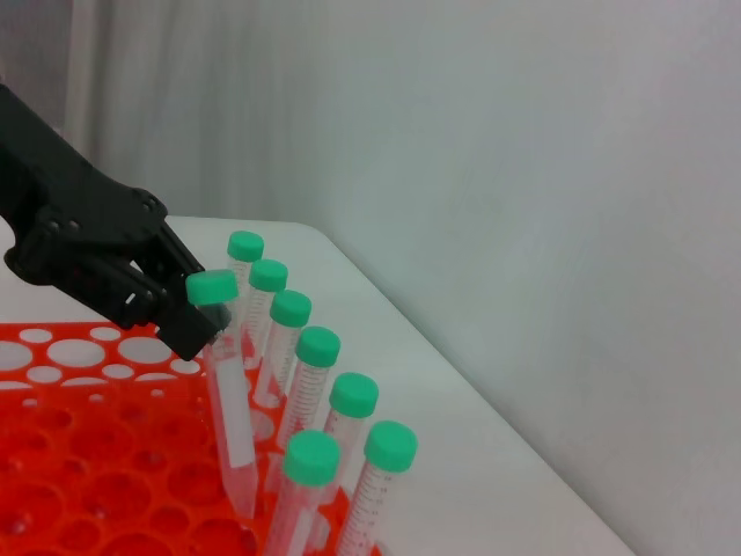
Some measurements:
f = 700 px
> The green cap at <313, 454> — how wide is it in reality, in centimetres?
1.9
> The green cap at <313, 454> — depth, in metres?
0.254
